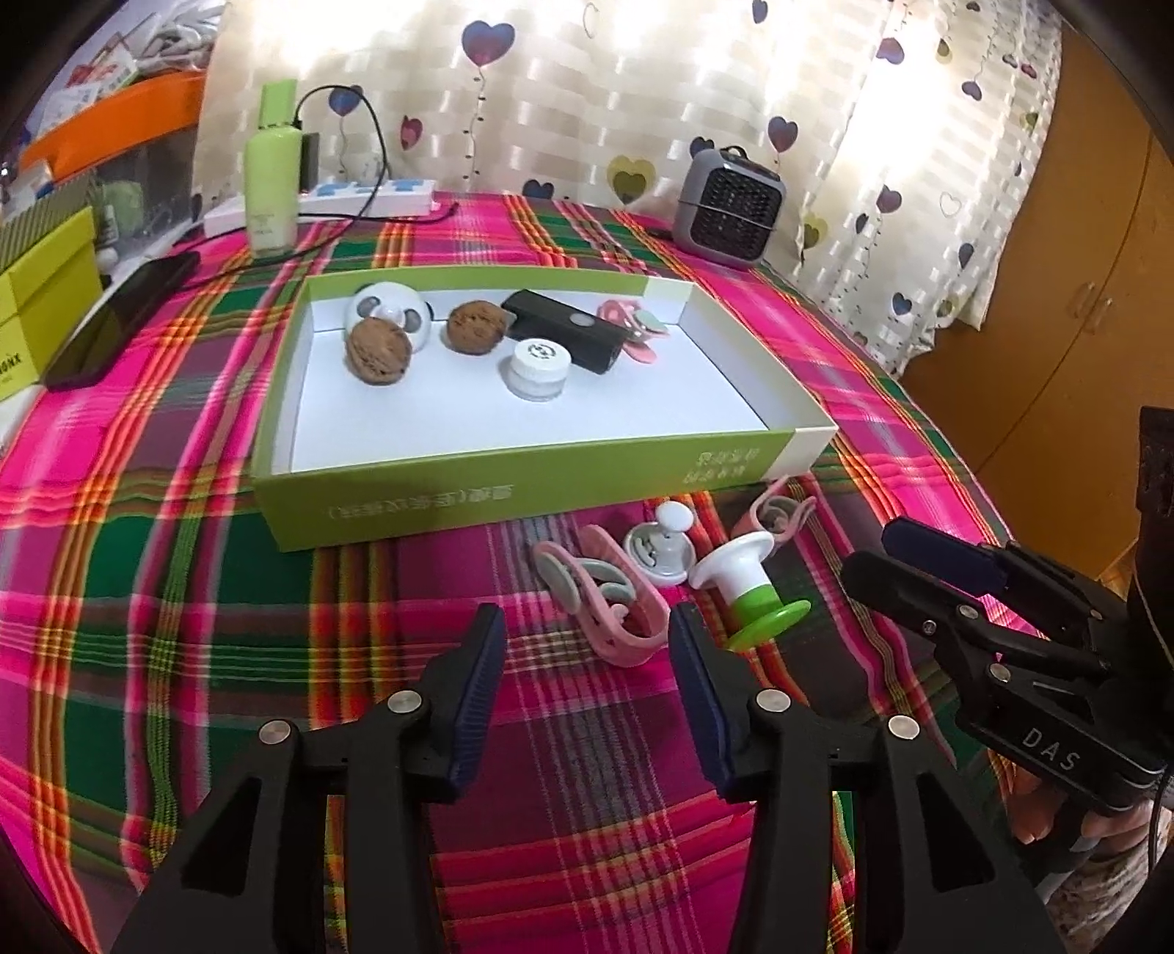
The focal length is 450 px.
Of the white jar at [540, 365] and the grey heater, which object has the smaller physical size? white jar
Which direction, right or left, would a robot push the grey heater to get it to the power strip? left
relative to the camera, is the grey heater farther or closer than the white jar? farther
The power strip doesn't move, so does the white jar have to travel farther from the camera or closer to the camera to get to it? farther
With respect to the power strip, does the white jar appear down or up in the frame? down
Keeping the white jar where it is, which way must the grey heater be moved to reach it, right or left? left
